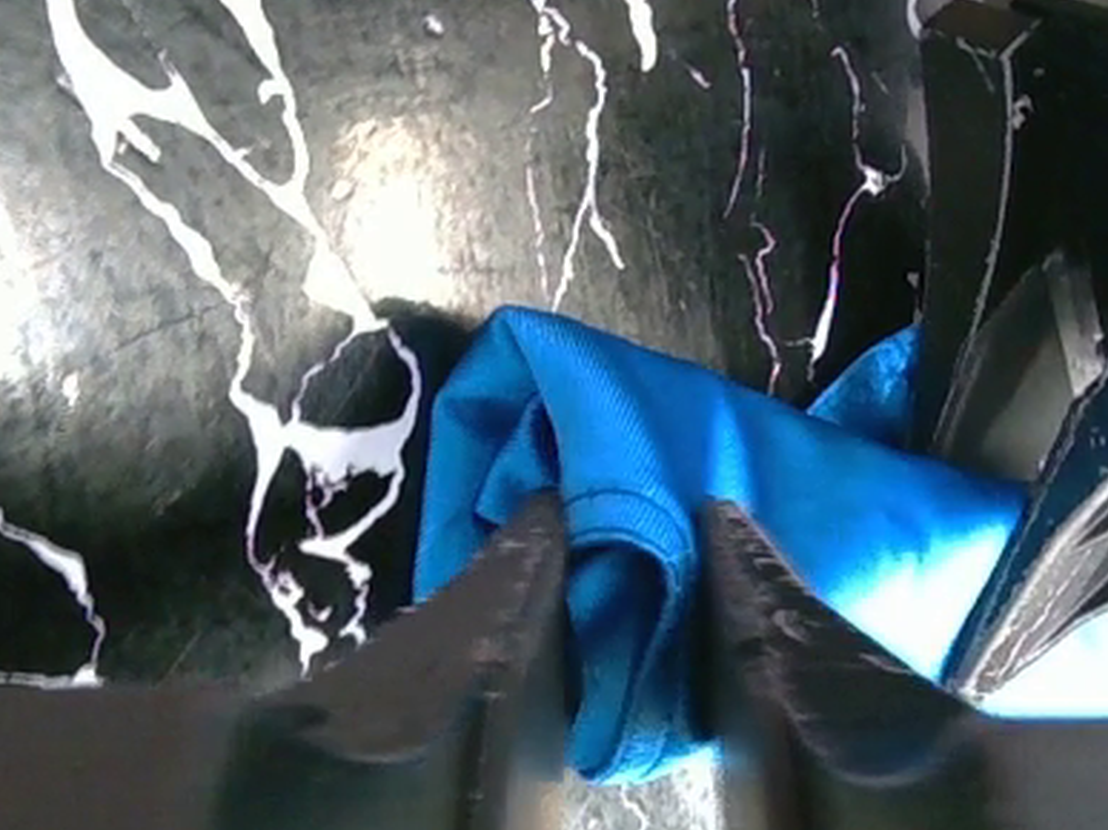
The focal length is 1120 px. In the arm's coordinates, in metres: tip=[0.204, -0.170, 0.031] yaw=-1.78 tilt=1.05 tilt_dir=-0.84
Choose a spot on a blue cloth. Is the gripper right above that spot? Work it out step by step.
Blue cloth: at (551, 404)
Where the gripper would land: (525, 497)
Error right in the image ≈ -0.013 m, after correcting for the viewing angle (in raw pixels, the point is right of the landing spot)
Error up in the image ≈ 0.017 m
Image right, in the arm's axes = (cos(yaw), sin(yaw)) = (cos(-1.78), sin(-1.78)) = (-0.208, -0.978)
Image up, in the arm's axes = (-sin(yaw), cos(yaw)) = (0.978, -0.208)
Move = error right × image right + error up × image up = -0.013 × (-0.208, -0.978) + 0.017 × (0.978, -0.208) = (0.019, 0.009) m
Goal = tip + move = (0.204, -0.170) + (0.019, 0.009) = (0.223, -0.161) m
Distance to move = √(0.019² + 0.009²) = 0.021 m
Lined up (within 0.02 m)? 0.021 ≥ 0.02, so no
